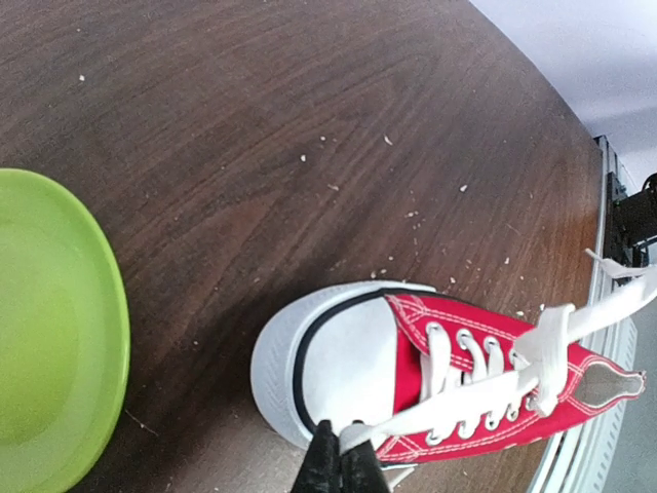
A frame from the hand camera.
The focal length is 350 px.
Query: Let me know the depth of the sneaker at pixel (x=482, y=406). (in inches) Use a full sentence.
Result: Along the camera's viewing axis, the sneaker at pixel (x=482, y=406) is 4 in out.
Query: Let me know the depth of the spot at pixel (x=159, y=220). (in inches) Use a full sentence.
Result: Along the camera's viewing axis, the spot at pixel (x=159, y=220) is 6 in out.
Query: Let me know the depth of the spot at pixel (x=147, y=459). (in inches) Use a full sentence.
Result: Along the camera's viewing axis, the spot at pixel (x=147, y=459) is 5 in out.
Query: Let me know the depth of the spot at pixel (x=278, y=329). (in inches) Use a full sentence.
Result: Along the camera's viewing axis, the spot at pixel (x=278, y=329) is 5 in out.
